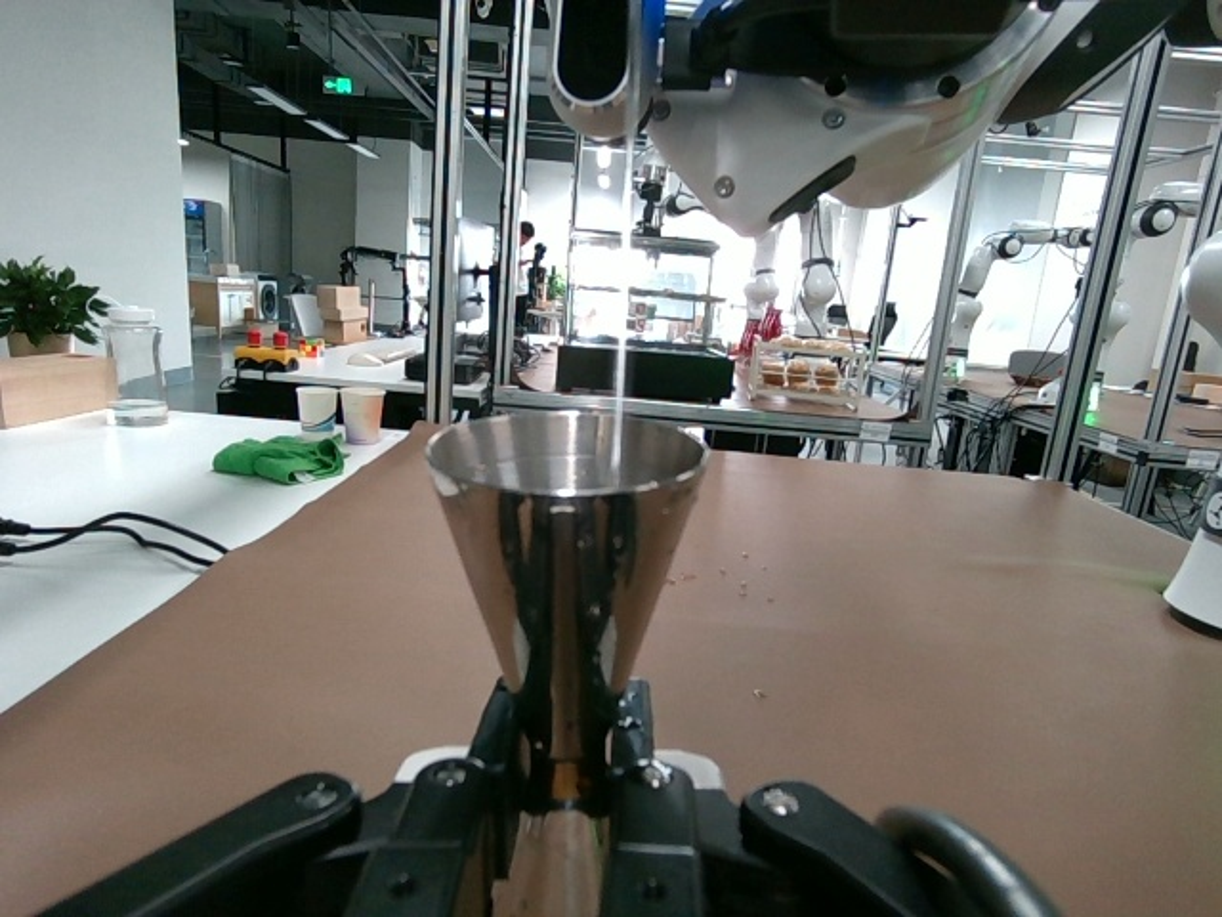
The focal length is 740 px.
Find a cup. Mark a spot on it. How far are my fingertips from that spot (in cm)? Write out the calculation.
Where the fingertips would meet: pixel (570, 746), depth ≈ 16.4 cm
Cup: pixel (363, 402), depth ≈ 124.0 cm
Ahead = object depth − fingertip depth = 124.0 − 16.4 = 107.6 cm
Right of the fingertips ≈ -41.4 cm
Down from the fingertips ≈ -17.0 cm
Distance = √(ahead² + right² + down²) = √(107.6² + (-41.4)² + (-17.0)²) = 116.5 cm
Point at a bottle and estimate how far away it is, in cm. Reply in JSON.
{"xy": [134, 339], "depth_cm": 126.0}
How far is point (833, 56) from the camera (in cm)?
23.4
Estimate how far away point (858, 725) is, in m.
0.51
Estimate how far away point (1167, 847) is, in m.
0.41
